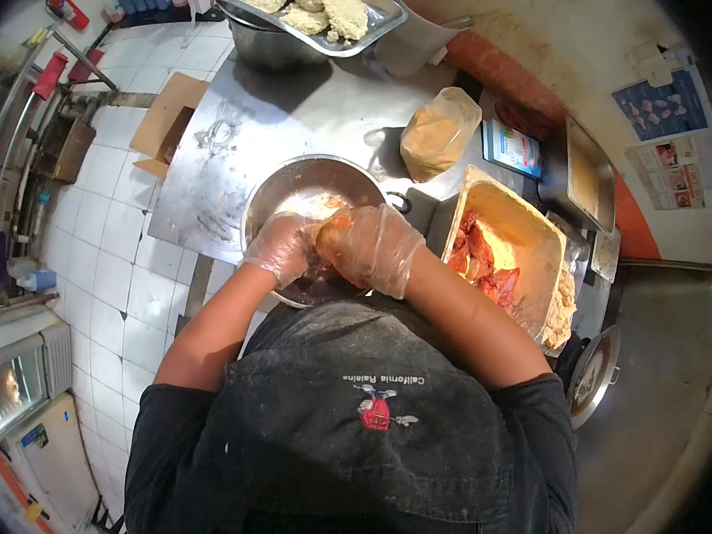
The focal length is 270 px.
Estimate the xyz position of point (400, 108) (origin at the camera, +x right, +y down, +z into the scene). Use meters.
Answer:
(0.108, -0.367, 0.550)

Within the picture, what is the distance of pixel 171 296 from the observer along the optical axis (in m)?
1.22

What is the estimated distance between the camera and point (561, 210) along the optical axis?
0.67m

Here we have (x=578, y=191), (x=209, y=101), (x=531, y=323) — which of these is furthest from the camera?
(x=578, y=191)

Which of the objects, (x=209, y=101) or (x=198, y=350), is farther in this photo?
(x=209, y=101)

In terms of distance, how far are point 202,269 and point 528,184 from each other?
4.806 ft

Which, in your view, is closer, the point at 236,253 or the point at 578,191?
the point at 236,253

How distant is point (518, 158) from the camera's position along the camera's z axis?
58.7 cm

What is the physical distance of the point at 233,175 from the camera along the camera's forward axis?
1.524ft

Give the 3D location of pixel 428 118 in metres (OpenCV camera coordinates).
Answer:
(0.135, -0.269, 0.430)

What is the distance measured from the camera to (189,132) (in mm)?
430

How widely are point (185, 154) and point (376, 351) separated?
502 mm

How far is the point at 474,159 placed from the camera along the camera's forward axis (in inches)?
23.68

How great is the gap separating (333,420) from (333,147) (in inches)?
18.69

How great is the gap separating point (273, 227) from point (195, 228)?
0.19m

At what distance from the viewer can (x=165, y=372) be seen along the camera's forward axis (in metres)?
0.29

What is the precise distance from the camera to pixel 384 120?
53.6cm

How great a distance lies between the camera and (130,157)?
106.3 cm

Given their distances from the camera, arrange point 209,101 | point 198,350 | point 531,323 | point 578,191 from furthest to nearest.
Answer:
point 578,191 > point 531,323 > point 209,101 > point 198,350

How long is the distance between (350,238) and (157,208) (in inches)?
15.86

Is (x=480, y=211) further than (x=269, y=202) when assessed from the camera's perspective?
Yes

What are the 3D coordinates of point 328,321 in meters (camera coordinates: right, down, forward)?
(-0.034, 0.070, 0.340)

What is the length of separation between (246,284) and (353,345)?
180 millimetres
